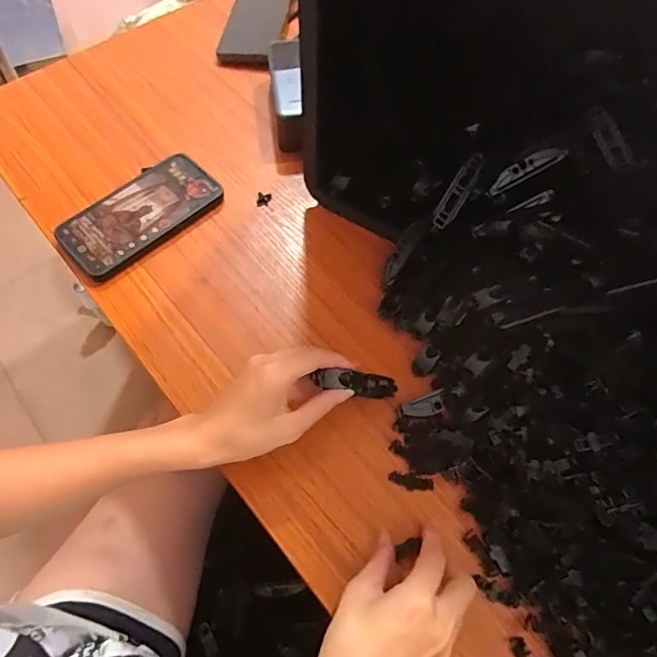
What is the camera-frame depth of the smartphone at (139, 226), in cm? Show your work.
Edge pixels: (71, 260), (204, 171)
Real span parallel to the image plane ≈ 16.4 cm
Span in pixels = √((204 − 71)² + (260 − 171)²) = 160 px
Focal length ≈ 510 px
Distance = focal length × real span / span in pixels = 510 × 16.4 / 160 = 52.3 cm
